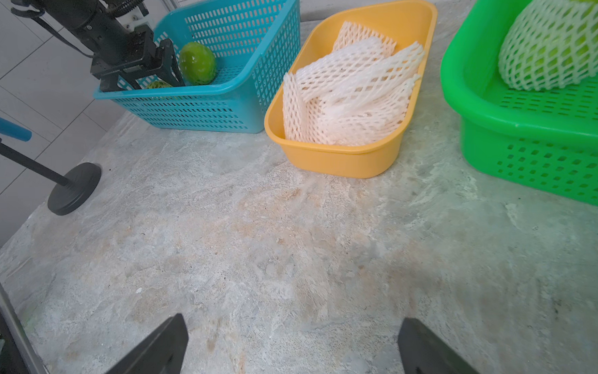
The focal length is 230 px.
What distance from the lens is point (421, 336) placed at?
0.078 metres

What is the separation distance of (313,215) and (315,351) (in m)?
0.128

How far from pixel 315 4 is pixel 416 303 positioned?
1.918 ft

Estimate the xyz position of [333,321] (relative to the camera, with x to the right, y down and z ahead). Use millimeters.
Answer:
(33, 118, 212)

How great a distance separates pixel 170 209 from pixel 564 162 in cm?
44.0

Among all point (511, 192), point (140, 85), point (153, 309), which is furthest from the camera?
point (140, 85)

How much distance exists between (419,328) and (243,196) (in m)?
0.274

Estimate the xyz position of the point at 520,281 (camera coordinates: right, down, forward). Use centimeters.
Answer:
(17.9, 7.2, 18.9)

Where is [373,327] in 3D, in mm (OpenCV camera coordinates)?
(66, 117, 201)

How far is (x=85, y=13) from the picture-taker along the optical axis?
0.318 m

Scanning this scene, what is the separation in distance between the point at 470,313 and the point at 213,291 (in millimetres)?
253

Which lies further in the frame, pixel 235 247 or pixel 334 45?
pixel 334 45

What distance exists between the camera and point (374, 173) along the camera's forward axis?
0.862 ft

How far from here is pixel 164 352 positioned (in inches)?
2.95

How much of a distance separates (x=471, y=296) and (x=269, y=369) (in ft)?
0.613

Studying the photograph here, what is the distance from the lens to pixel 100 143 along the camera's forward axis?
550mm

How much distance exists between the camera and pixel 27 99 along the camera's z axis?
0.491 metres

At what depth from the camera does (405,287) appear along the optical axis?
21.0 centimetres

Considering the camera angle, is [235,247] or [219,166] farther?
[219,166]

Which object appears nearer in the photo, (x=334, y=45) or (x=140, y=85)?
(x=334, y=45)

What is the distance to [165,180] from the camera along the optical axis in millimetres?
398

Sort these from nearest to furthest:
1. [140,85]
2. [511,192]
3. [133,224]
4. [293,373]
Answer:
[293,373], [511,192], [133,224], [140,85]

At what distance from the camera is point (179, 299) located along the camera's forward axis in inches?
10.63
